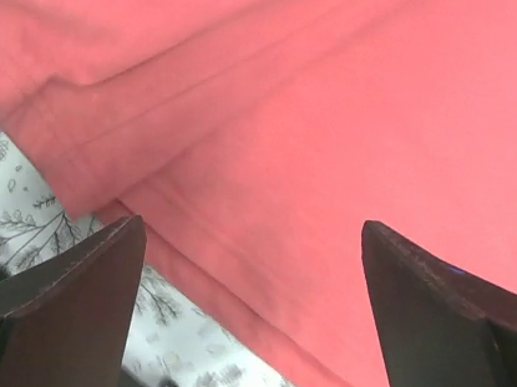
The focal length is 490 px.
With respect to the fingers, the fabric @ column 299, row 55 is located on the right.
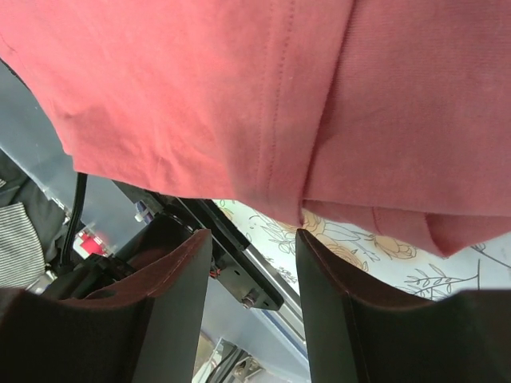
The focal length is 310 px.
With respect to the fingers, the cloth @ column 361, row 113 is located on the right.
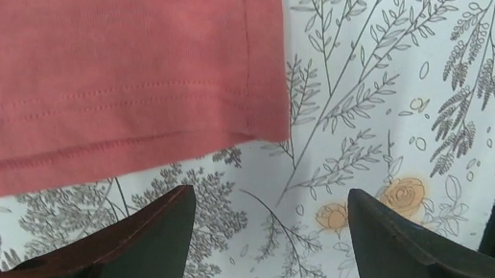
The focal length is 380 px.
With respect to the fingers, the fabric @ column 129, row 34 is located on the left.
